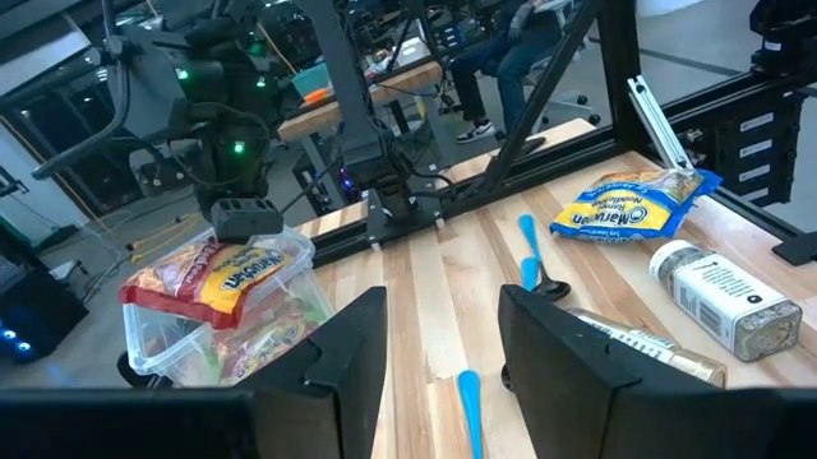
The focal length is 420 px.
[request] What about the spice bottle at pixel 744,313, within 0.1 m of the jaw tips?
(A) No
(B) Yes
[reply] (A) No
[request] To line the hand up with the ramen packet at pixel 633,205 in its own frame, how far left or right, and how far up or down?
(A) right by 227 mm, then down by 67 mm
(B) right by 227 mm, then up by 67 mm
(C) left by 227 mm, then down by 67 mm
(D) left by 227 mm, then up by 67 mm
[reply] (A) right by 227 mm, then down by 67 mm
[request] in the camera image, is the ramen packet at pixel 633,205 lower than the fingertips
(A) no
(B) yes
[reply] (A) no
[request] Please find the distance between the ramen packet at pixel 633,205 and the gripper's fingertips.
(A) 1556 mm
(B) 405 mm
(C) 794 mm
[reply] (B) 405 mm
